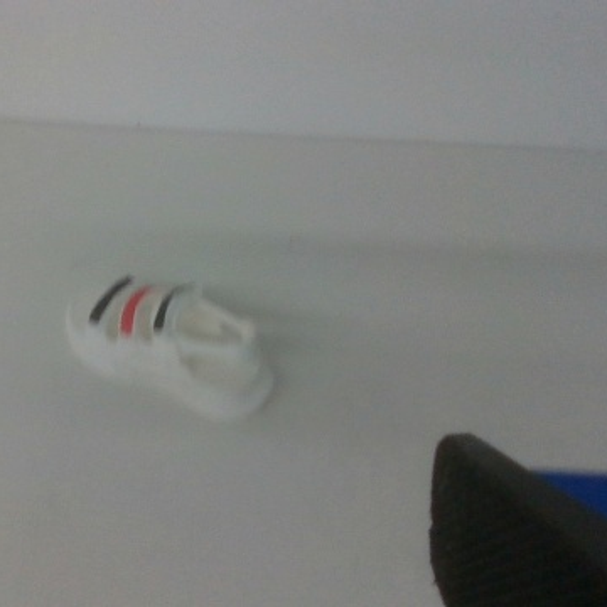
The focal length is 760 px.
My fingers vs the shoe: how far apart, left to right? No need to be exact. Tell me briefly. About 0.01 m left, I think.
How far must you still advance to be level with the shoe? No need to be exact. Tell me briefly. Estimated 0.27 m.
